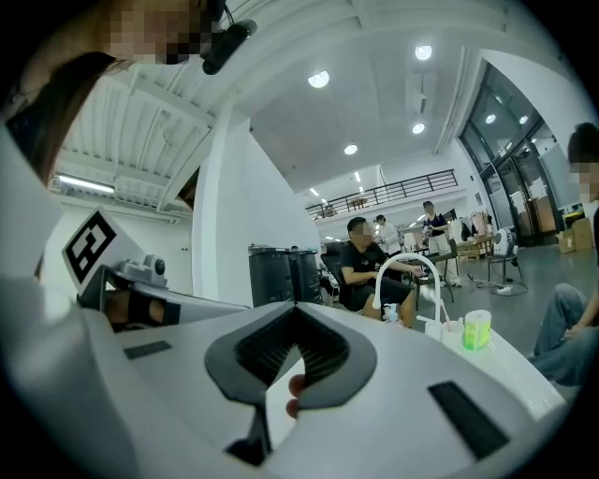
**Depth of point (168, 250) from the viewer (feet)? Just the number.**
9.8

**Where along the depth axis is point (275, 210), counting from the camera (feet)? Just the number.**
8.8

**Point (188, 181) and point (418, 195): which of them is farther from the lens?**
point (418, 195)

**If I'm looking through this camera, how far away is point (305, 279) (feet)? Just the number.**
6.3

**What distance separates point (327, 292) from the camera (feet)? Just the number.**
8.9

